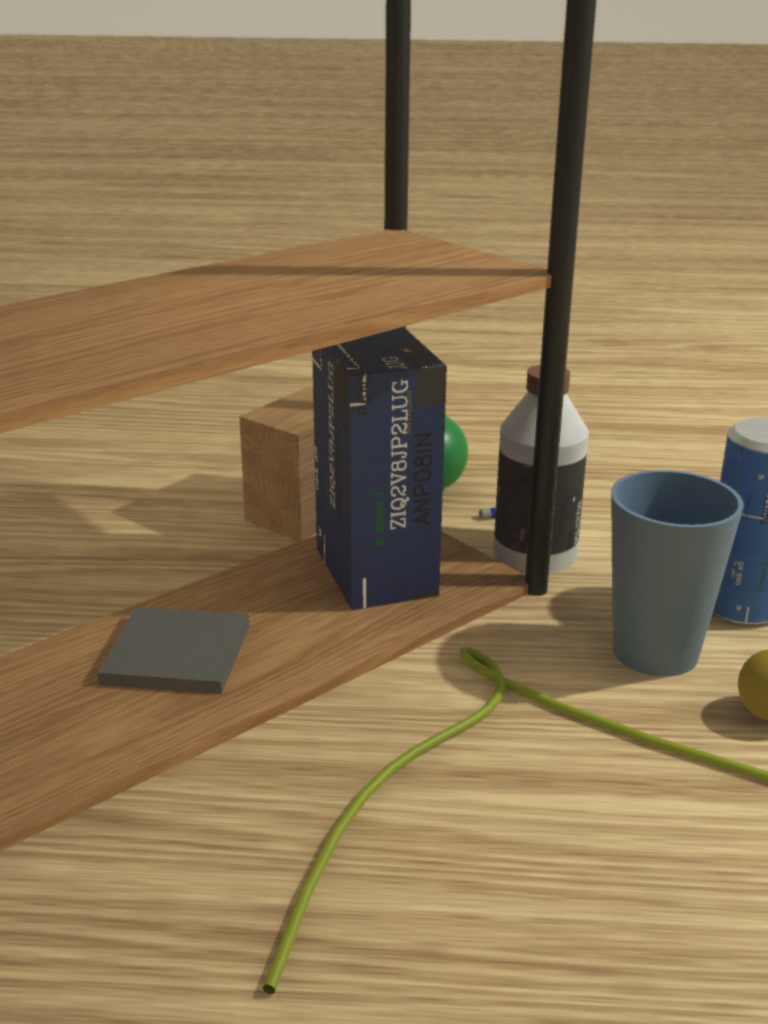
Out of the cup at x=667, y=565 and the bottle at x=521, y=481, which one is the farther away?
Answer: I think the bottle.
Out of the box at x=379, y=466 and the point at x=157, y=266, which one is the farther away?
Answer: I think the point at x=157, y=266.
Out of the point at x=642, y=367 and the tile at x=175, y=650, which one is the farther away?
Answer: I think the point at x=642, y=367.
Out of the point at x=609, y=547 and the point at x=41, y=284, which one is the farther away?
Answer: I think the point at x=41, y=284.
Out of the point at x=442, y=298 and the point at x=493, y=464, which one is the farther away?
Answer: I think the point at x=493, y=464.
For this image, determine the depth of the point at x=393, y=573.
Answer: About 776 mm from the camera.
In the actual world, the bottle at x=521, y=481 is how far from the box at x=379, y=466?
Answer: The distance is about 127 mm.
Estimate the true distance between the tile at x=175, y=650 and the cup at x=667, y=565.
Answer: Around 306 mm, point to point.
